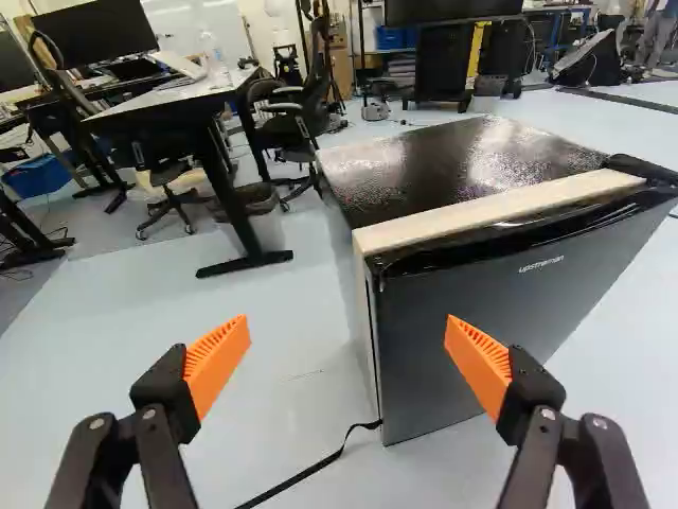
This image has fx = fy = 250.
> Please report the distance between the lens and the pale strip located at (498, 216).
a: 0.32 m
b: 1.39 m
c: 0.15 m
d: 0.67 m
a
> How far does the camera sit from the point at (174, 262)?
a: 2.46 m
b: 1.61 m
b
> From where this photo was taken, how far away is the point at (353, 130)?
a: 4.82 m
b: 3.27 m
b
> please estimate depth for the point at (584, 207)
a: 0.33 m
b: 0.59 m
a
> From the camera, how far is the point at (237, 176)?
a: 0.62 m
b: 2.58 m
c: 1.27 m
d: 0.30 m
b
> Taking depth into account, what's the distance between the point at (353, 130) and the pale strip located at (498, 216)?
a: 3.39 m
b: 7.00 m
a
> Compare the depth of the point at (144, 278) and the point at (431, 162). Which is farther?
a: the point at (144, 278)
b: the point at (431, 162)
a
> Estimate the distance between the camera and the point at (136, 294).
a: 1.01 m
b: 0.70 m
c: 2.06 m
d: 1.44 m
d
